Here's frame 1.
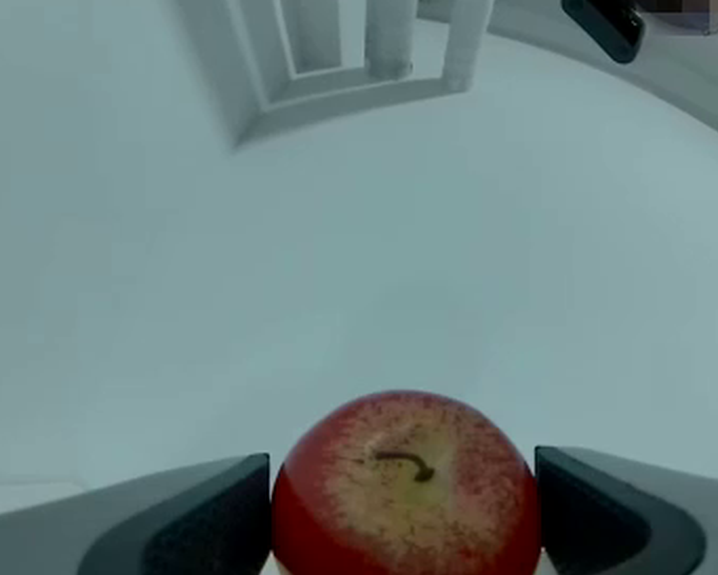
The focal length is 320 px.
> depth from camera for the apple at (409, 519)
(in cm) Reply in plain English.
The apple at (409, 519) lies at roughly 5.3 cm from the camera.
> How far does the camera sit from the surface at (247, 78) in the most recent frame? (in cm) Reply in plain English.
Relative to the camera, the surface at (247, 78) in the most recent frame sits at a depth of 71.3 cm.
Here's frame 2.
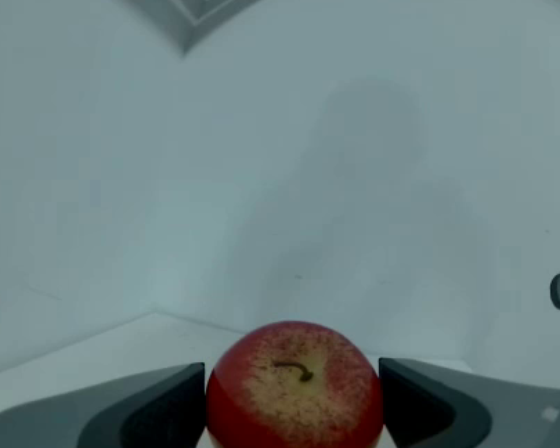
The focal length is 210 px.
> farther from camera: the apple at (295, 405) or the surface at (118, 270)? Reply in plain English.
Of the apple at (295, 405) and the surface at (118, 270), the one with the larger depth is the surface at (118, 270).
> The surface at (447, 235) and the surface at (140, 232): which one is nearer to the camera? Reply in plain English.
Weighing the surface at (447, 235) against the surface at (140, 232) for camera distance, the nearer is the surface at (447, 235).
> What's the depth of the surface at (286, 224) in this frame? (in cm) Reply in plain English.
The surface at (286, 224) is at a depth of 44.0 cm.
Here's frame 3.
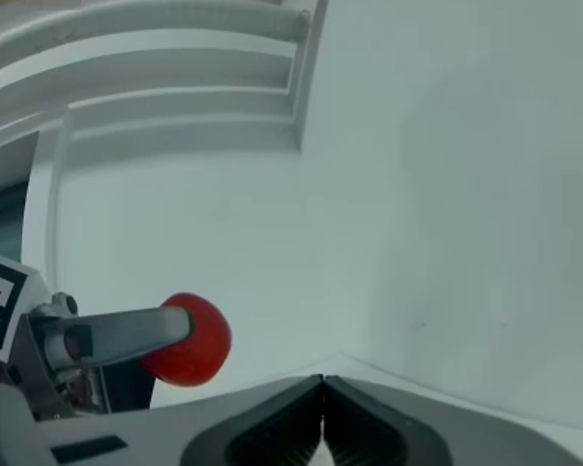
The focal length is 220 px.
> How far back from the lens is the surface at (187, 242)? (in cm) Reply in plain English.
The surface at (187, 242) has a depth from the camera of 69.4 cm.
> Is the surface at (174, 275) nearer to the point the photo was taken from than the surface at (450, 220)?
no
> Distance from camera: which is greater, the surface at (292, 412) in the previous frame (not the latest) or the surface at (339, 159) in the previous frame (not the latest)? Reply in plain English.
Of the surface at (292, 412) in the previous frame (not the latest) and the surface at (339, 159) in the previous frame (not the latest), the more remote from the camera is the surface at (339, 159) in the previous frame (not the latest).
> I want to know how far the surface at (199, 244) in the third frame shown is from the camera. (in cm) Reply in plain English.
Looking through the camera, the surface at (199, 244) in the third frame shown is about 70.4 cm away.
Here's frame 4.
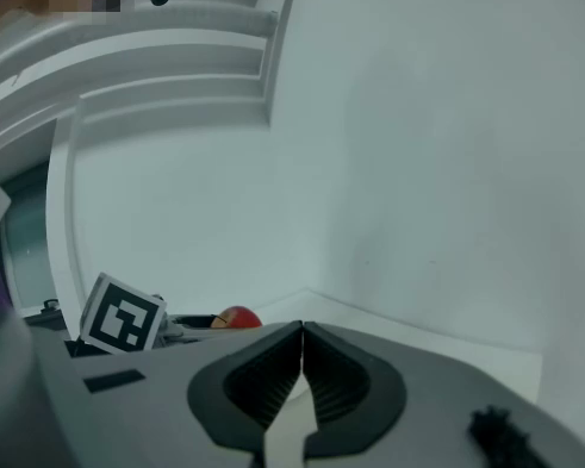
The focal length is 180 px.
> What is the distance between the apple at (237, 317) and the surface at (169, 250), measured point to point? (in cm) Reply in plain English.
The distance of the apple at (237, 317) from the surface at (169, 250) is about 53.1 cm.
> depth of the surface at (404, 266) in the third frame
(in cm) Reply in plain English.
From the lens, the surface at (404, 266) in the third frame is about 43.8 cm away.
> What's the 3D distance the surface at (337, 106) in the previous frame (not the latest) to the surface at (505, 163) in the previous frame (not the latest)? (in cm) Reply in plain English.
The straight-line distance between the surface at (337, 106) in the previous frame (not the latest) and the surface at (505, 163) in the previous frame (not the latest) is 50.6 cm.
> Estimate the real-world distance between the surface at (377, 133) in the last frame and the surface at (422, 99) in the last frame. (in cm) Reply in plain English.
The surface at (377, 133) in the last frame and the surface at (422, 99) in the last frame sit about 11.9 cm from each other.
